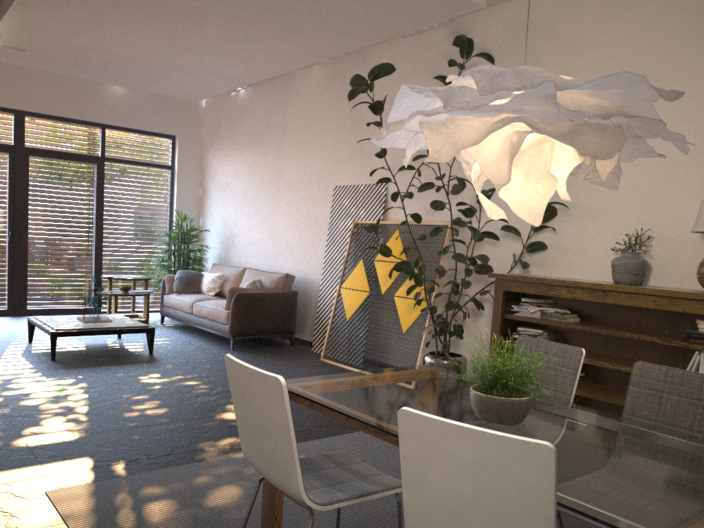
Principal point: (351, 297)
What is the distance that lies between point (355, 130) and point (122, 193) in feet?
14.7

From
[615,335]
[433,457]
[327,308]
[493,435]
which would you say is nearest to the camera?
[493,435]

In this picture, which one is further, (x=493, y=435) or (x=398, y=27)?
(x=398, y=27)

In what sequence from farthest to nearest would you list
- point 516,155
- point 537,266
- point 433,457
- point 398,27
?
point 398,27 → point 537,266 → point 516,155 → point 433,457

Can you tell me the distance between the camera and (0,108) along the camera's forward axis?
330 inches

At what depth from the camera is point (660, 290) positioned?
392 cm

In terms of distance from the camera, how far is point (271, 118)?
848 centimetres

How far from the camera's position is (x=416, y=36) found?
6.27 m

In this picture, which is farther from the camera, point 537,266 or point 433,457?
point 537,266

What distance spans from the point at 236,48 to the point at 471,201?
3.23m

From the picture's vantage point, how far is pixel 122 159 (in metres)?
9.54

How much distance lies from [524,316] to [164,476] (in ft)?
9.69

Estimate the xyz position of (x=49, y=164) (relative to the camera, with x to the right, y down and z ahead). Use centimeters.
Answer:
(-443, -194, 890)

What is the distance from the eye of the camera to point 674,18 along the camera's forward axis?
14.0 ft

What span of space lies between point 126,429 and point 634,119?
140 inches

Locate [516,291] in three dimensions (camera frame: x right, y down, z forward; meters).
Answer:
(1.31, -0.04, 4.84)

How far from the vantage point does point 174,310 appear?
8453 mm

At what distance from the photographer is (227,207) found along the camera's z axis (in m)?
9.53

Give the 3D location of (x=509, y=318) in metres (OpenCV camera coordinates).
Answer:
(1.27, 0.17, 4.93)

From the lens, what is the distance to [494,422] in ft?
7.37

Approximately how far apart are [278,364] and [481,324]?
2.24 m

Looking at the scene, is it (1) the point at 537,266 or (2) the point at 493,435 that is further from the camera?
(1) the point at 537,266

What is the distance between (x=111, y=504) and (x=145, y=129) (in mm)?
7797
